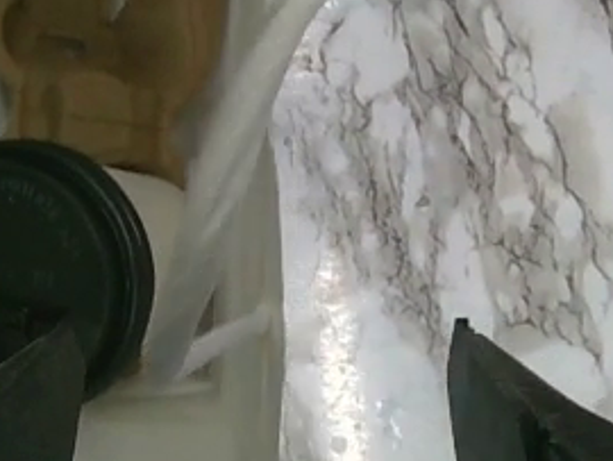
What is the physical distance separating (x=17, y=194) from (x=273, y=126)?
166mm

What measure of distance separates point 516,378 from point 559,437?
0.025 meters

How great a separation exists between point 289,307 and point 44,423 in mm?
298

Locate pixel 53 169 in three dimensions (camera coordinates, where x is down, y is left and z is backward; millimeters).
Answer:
(-19, 78, -274)

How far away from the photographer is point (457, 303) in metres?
0.432

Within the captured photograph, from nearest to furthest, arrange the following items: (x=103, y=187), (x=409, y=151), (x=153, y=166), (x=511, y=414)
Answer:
1. (x=511, y=414)
2. (x=103, y=187)
3. (x=153, y=166)
4. (x=409, y=151)

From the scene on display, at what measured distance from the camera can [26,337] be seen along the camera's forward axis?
277mm

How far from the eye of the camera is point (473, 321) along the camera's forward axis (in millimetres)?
434

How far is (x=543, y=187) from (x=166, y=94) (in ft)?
0.608

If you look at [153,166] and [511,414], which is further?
[153,166]

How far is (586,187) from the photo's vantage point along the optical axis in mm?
434

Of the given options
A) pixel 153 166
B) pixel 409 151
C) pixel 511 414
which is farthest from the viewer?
pixel 409 151

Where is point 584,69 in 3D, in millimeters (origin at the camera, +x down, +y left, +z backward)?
(-77, -134, -430)

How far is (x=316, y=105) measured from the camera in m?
0.418

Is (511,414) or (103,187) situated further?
(103,187)

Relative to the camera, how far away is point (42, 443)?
0.416 ft

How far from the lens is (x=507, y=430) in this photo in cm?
11.2

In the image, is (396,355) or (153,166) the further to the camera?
(396,355)

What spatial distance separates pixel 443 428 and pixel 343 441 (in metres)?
0.050

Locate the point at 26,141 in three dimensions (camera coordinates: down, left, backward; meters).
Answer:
(-0.028, 0.088, -0.279)

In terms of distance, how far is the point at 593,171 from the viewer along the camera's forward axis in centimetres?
43.4

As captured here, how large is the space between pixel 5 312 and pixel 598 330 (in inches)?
11.41

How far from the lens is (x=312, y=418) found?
1.410ft
